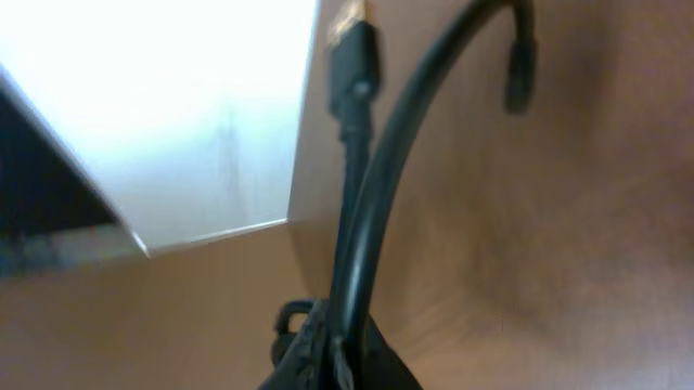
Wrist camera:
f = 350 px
The estimated depth of the spot at <146, 76> from the camera is 46.5 cm.
The scene depth at the spot at <283, 116> is 61.6 cm.
The z-distance from the camera to the spot at <463, 106> is 23.2 cm.
In the real scene, the spot at <283, 116> and the spot at <463, 106> are separated by 43.3 cm, point to point.
Of the spot at <500, 337> and the spot at <399, 294>, the camera is closer to the spot at <500, 337>.
Looking at the spot at <118, 258> and the spot at <394, 67>, what sits nearer the lens is the spot at <394, 67>.
The spot at <500, 337> lies at a distance from the spot at <399, 294> of about 14.5 cm.
